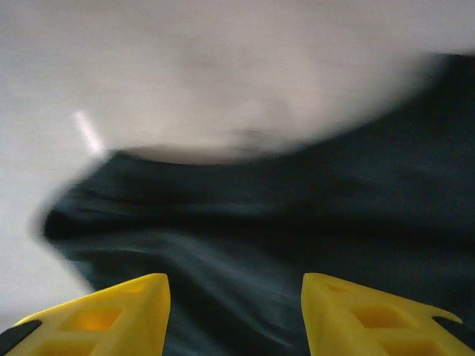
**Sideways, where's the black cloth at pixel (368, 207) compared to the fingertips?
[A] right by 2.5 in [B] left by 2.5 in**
A

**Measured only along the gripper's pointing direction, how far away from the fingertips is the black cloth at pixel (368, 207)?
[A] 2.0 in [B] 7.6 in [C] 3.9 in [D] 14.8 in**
A

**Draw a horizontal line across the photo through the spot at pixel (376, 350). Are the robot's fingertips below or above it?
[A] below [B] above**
B

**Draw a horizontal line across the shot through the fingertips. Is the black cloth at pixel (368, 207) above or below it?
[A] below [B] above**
B

